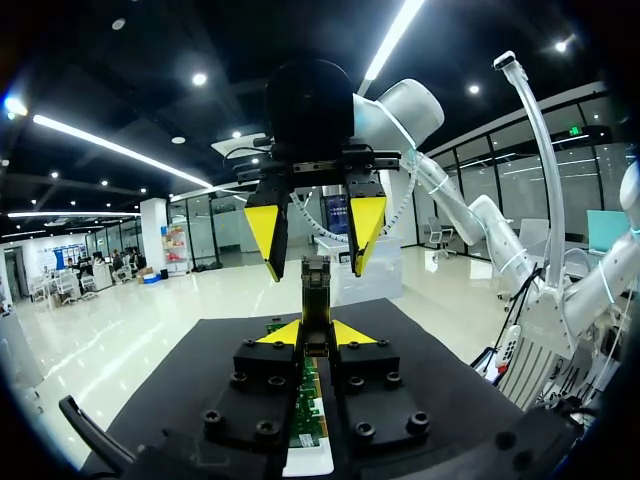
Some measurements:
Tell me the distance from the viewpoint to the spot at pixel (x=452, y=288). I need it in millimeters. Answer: 2551
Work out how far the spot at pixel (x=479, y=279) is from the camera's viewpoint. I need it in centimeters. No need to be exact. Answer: 262
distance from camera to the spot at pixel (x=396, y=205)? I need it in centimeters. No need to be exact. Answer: 535
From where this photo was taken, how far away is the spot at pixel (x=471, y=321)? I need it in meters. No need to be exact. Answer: 1.63
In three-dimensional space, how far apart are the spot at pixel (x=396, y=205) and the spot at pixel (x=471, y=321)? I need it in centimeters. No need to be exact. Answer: 417
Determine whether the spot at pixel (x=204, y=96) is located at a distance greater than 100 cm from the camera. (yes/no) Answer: Yes
